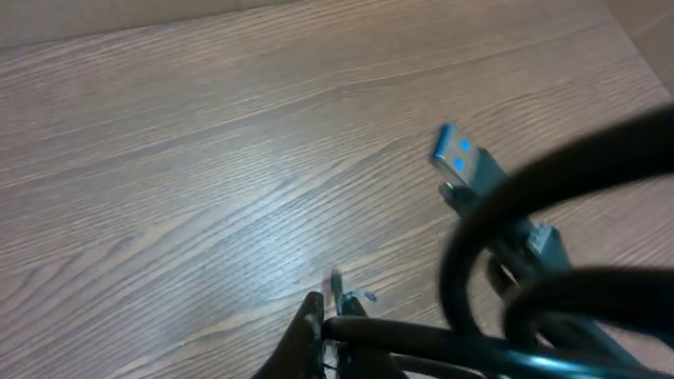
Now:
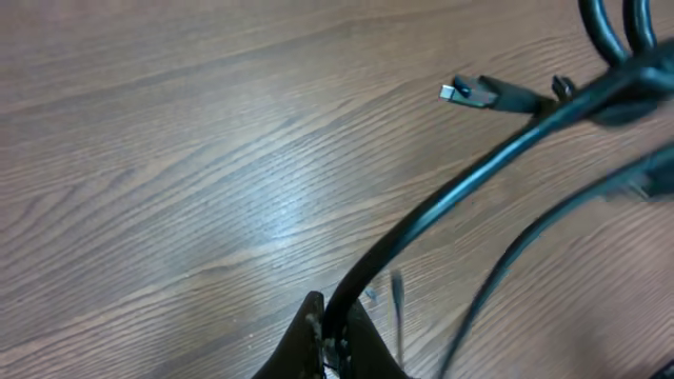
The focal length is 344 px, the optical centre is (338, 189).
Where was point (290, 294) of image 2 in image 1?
hidden
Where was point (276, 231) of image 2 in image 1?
[272, 292]
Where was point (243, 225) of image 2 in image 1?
[240, 288]
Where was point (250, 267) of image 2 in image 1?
[247, 332]
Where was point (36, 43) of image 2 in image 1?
[45, 120]
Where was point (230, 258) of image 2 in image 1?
[226, 323]
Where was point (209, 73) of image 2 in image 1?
[207, 140]
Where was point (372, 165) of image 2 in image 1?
[365, 223]
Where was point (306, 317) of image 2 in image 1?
on the gripper
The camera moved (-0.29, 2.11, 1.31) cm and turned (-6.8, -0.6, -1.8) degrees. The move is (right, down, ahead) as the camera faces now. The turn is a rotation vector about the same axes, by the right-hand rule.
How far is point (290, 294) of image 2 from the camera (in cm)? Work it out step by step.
Match in image 1: hidden, so can't triangulate
Estimated depth ≈ 36.3 cm
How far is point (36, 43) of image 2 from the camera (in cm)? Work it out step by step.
Match in image 1: (45, 120)
Lens distortion: small
Corrected for the turn = (45, 120) rotated by (6.8, 0.6, 1.8) degrees = (45, 68)
Parallax in y = 68 - 43 = 25 px
Pixels from centre = 68 - 189 = -121 px
Depth = (focal length · move down - pixels from centre · move ahead) / parallax = (344 · 2.11 - (-121) · 1.31) / 25 = (725.84 - (-158.51)) / 25 = 884.35 / 25 = 35.4 cm
